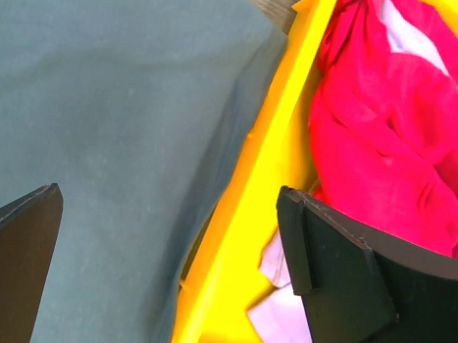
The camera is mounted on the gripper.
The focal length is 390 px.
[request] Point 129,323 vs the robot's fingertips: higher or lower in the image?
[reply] In the image, point 129,323 appears lower than the robot's fingertips.
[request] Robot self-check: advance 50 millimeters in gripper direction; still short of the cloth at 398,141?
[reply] yes
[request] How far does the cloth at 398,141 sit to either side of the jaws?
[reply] For the cloth at 398,141: 169 millimeters to the right.
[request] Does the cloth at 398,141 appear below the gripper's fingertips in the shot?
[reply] No.
